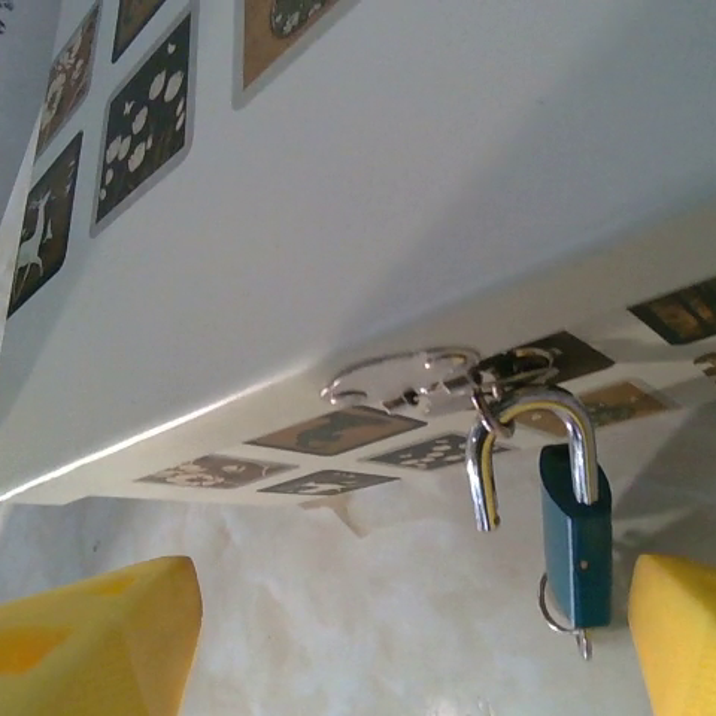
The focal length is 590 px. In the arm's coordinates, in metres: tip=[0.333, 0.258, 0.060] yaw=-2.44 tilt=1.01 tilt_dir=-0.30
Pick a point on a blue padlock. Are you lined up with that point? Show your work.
Blue padlock: pixel (576, 546)
Spot straight below the gripper: (558, 582)
Offset right in the image: about 0.019 m
Offset up in the image: about 0.006 m
Image right, in the arm's axes = (cos(yaw), sin(yaw)) = (cos(-2.44), sin(-2.44)) = (-0.764, -0.645)
Image up, in the arm's axes = (-sin(yaw), cos(yaw)) = (0.645, -0.764)
Move = offset right * image right + offset up * image up = 0.019 * (-0.764, -0.645) + 0.006 * (0.645, -0.764) = (-0.011, -0.017) m
Target = tip + move = (0.333, 0.258) + (-0.011, -0.017) = (0.322, 0.241) m
Distance to move = sqrt((-0.011)^2 + (-0.017)^2) = 0.02025 m
Lined up (within 0.02 m)? 0.02025 >= 0.02, so no
